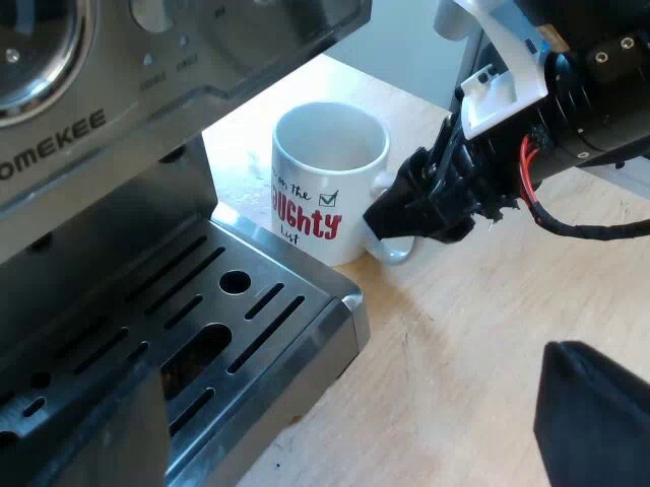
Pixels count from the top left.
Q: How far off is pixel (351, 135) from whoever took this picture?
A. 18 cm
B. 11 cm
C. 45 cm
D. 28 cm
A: C
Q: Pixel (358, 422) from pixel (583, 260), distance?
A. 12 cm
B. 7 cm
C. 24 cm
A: C
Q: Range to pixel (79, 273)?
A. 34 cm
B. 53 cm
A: A
